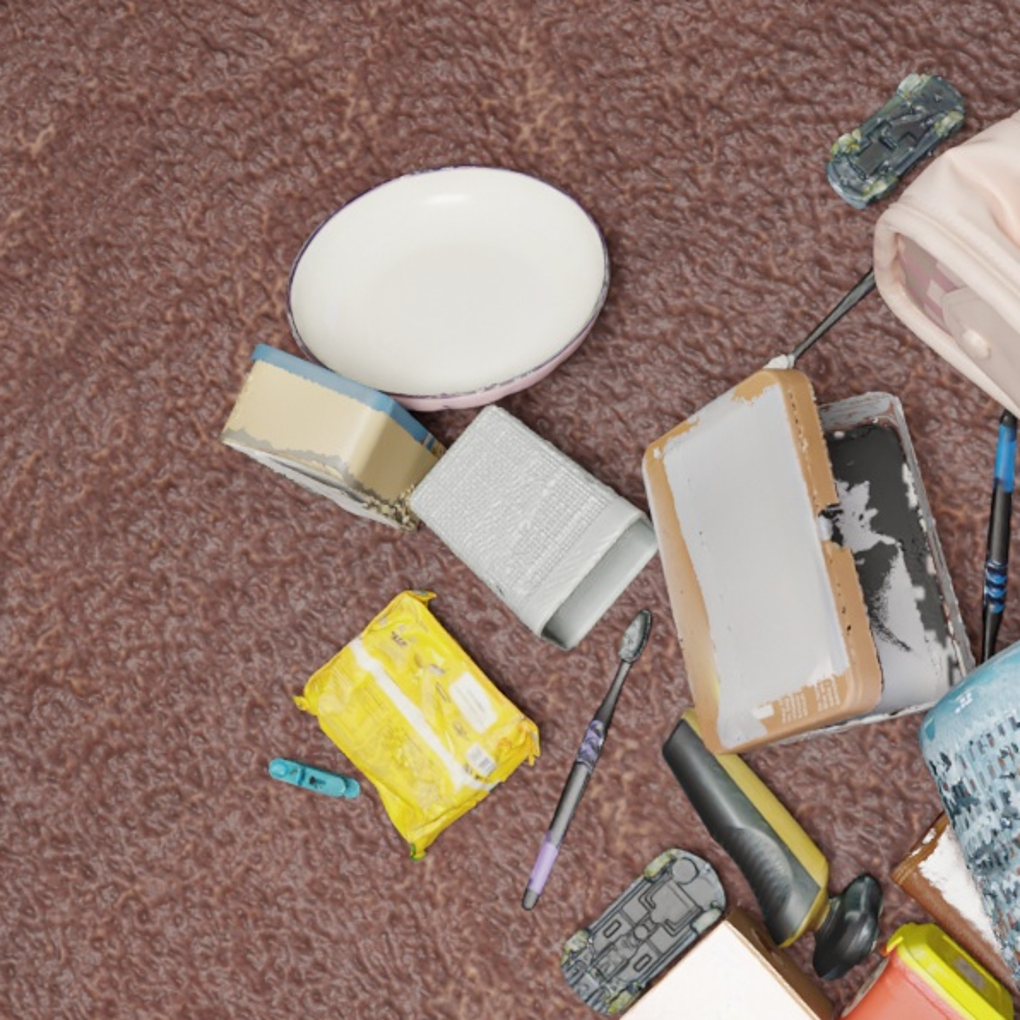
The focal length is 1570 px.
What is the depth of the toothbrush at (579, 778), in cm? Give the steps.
Edge pixels: (648, 609), (524, 908)
Physical size across the view ≈ 18.8 cm
Apparent size = sqrt((648 - 524)^2 + (908 - 609)^2) = 324 px
Distance from the camera = focal length * physical size / apparent size = 1570 * 18.8 / 324 = 91.1 cm
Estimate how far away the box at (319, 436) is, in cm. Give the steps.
Edge pixels: (238, 394), (426, 475)
Physical size across the view ≈ 11.5 cm
Apparent size = sqrt((426 - 238)^2 + (475 - 394)^2) = 205 px
Distance from the camera = focal length * physical size / apparent size = 1570 * 11.5 / 205 = 88.1 cm
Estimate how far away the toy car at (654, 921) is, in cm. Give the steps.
Edge pixels: (576, 994), (711, 864)
Physical size across the view ≈ 10.5 cm
Apparent size = sqrt((711 - 576)^2 + (994 - 864)^2) = 187 px
Distance from the camera = focal length * physical size / apparent size = 1570 * 10.5 / 187 = 88.2 cm
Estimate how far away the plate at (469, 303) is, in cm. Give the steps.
Edge pixels: (287, 286), (608, 286)
Physical size across the view ≈ 19.1 cm
Apparent size = 608 - 287 = 321 px
Distance from the camera = focal length * physical size / apparent size = 1570 * 19.1 / 321 = 93.4 cm
